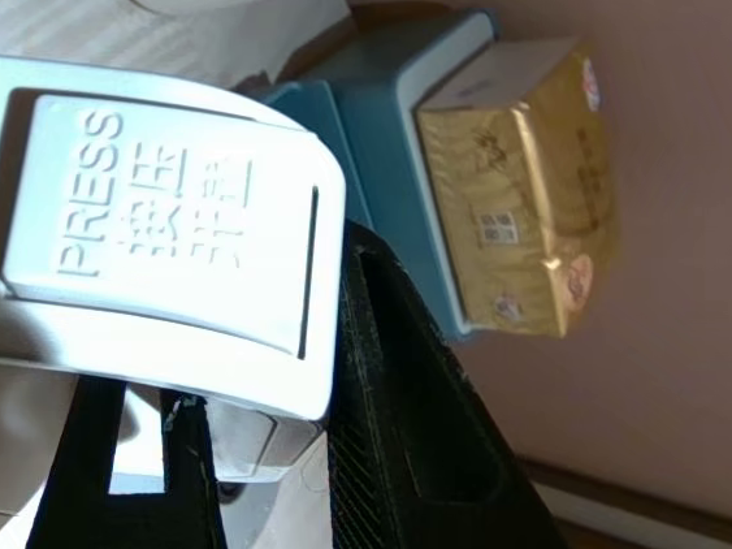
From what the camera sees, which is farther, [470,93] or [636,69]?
[636,69]

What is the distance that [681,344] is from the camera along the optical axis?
683 mm

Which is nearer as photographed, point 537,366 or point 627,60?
point 627,60

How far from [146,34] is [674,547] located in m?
0.70

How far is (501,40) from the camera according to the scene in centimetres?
54.6

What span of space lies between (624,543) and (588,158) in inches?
21.00

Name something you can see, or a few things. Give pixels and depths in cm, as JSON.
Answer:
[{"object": "gold foil packet", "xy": [518, 190], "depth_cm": 45.0}]

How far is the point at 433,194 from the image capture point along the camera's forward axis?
0.47 meters

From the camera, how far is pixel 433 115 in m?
0.45

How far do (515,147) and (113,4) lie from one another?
0.21 metres

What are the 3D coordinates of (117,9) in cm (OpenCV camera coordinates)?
(-12.4, -13.3, 40.3)

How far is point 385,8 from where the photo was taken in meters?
0.56

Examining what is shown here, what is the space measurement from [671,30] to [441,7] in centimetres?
13.2

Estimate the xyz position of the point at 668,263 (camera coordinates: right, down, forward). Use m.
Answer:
(0.203, -0.008, 0.628)

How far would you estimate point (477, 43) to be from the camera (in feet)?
1.67

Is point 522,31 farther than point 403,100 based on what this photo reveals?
Yes

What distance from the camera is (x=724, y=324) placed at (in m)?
0.65

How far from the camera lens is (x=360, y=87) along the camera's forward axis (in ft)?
1.48
